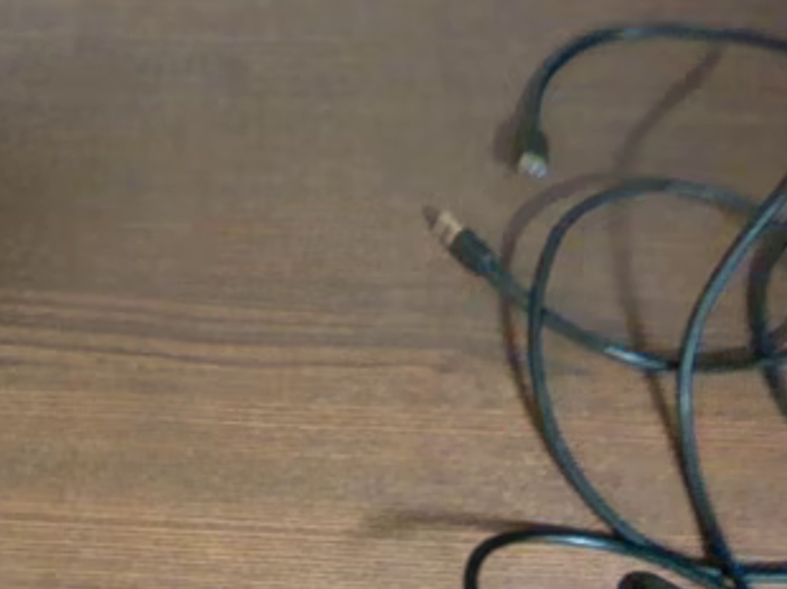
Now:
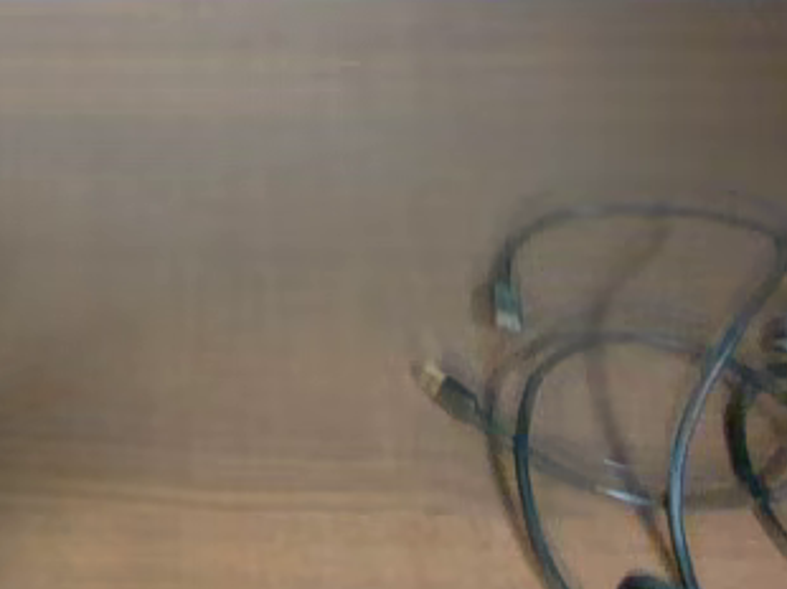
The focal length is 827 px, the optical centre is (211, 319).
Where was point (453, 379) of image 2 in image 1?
[470, 229]
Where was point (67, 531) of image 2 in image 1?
[69, 386]
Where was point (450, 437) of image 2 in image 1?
[462, 290]
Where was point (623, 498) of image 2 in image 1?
[631, 360]
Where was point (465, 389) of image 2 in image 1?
[482, 240]
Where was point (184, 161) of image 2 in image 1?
out of view
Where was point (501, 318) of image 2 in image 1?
[525, 160]
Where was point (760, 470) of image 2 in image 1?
[775, 329]
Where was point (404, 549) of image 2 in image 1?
[407, 406]
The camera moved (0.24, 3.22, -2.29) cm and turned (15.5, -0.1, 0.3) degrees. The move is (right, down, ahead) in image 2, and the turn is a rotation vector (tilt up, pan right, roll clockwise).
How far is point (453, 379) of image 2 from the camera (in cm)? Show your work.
Match in image 1: (470, 229)
Lens distortion: small
With the camera's turn undone = (470, 229) rotated by (-15.5, 0.1, -0.3) degrees = (474, 453)
Parallax in y = 453 - 379 = 74 px
Pixels from centre = 453 - 319 = 134 px
Depth = (focal length * move down - pixels from centre * move ahead) / parallax = (827 * 3.22 - 134 * (-2.29)) / 74 = (2662.94 - (-306.86)) / 74 = 2969.8 / 74 = 40.1 cm
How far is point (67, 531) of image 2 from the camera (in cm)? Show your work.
Match in image 1: (69, 386)
Lens distortion: small
With the camera's turn undone = (69, 386) rotated by (-15.5, 0.1, -0.3) degrees = (63, 623)
Parallax in y = 623 - 531 = 92 px
Pixels from centre = 623 - 319 = 304 px
Depth = (focal length * move down - pixels from centre * move ahead) / parallax = (827 * 3.22 - 304 * (-2.29)) / 92 = (2662.94 - (-696.16)) / 92 = 3359.1 / 92 = 36.5 cm
